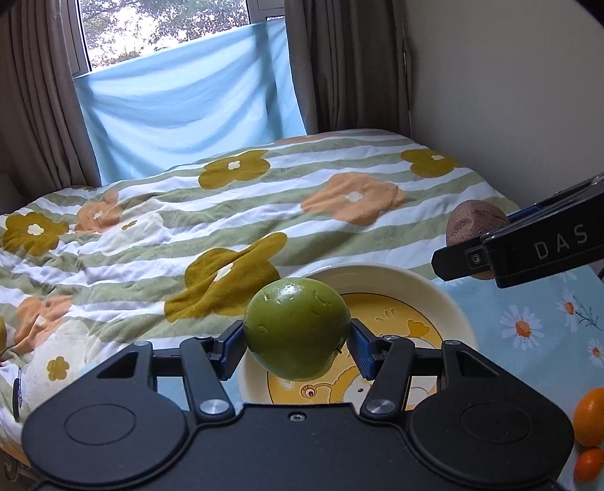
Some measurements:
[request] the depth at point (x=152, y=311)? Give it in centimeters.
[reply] Somewhere near 55.4 centimeters.
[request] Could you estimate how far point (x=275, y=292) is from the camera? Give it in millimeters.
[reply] 127 millimeters, roughly.
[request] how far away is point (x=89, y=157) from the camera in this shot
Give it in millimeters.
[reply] Roughly 1096 millimeters from the viewpoint.
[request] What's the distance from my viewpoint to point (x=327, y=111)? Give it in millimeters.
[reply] 1273 millimeters or so.
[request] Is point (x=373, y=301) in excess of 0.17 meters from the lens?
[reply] yep
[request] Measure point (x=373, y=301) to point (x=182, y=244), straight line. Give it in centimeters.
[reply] They're about 59.6 centimeters apart.
